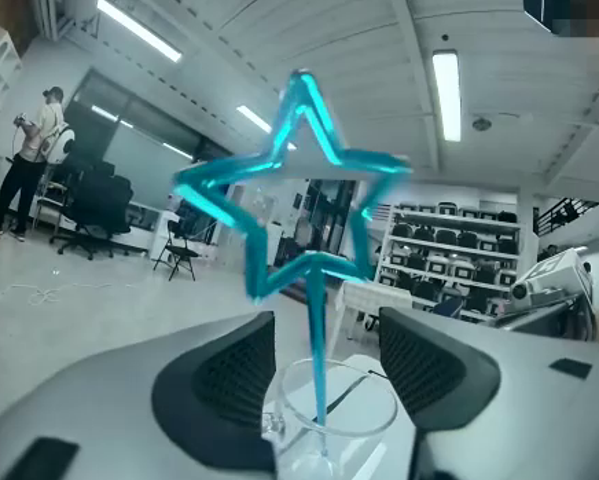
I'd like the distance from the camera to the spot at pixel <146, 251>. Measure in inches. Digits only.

134.6

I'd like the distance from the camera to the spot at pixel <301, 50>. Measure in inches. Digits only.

67.8

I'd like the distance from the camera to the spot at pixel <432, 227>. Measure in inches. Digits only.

122.4

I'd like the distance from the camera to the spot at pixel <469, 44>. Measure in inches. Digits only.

37.1

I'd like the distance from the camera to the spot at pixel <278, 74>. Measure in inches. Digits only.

87.1

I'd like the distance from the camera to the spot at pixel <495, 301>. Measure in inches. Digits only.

85.1

